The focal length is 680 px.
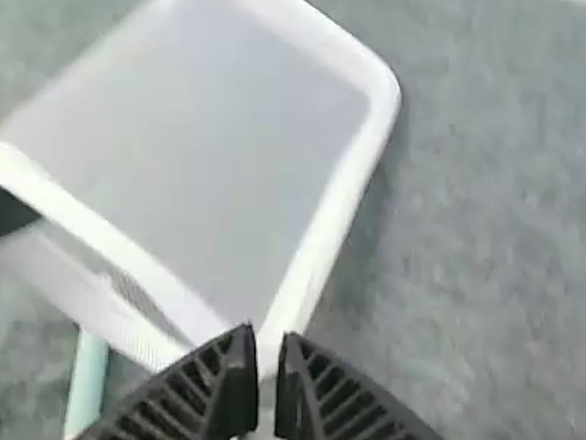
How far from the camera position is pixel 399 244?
0.312 m

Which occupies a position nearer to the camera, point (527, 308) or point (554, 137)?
point (527, 308)

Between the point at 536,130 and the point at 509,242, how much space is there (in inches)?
2.73

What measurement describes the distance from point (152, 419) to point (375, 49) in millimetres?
306

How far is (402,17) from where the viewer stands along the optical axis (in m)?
0.391

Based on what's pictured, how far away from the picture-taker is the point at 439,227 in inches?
12.42

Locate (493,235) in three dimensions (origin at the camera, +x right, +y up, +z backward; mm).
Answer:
(93, -7, -313)

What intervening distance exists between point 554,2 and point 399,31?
95mm

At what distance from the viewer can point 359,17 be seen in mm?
392

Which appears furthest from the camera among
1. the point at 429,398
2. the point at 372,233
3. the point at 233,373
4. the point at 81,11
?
the point at 81,11

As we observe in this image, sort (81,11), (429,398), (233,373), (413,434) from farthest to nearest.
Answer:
(81,11)
(429,398)
(233,373)
(413,434)

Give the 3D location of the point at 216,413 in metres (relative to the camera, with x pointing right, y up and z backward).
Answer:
(-0.012, -0.031, -0.111)

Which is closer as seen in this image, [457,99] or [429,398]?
[429,398]

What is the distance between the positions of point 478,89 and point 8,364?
0.260 meters

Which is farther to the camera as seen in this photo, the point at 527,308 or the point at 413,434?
the point at 527,308

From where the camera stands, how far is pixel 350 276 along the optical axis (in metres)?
0.305

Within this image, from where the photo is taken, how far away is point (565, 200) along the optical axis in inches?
12.65

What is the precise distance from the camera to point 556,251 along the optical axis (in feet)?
1.007

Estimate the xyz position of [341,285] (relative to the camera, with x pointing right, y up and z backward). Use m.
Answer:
(0.022, -0.029, -0.303)

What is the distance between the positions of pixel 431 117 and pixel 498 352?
0.417ft

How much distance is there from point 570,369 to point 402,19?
0.214 meters

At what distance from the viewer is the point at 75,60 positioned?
1.245ft

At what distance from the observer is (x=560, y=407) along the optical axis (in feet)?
0.888
